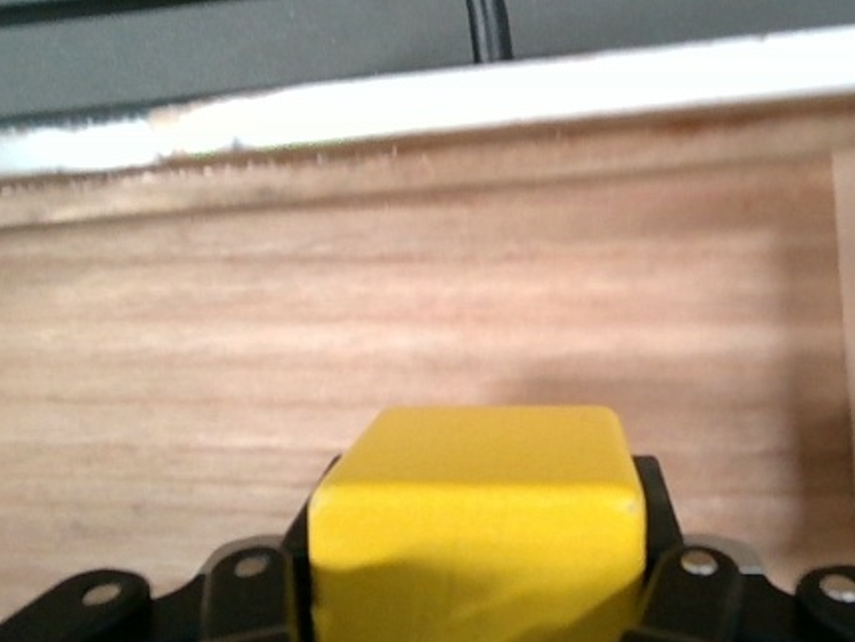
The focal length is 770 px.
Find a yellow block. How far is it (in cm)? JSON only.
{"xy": [477, 535], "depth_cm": 11.2}
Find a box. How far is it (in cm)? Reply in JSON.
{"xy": [704, 240], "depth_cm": 18.9}
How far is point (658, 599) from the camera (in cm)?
10.9
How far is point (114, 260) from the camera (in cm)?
19.9
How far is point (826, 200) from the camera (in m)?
0.186
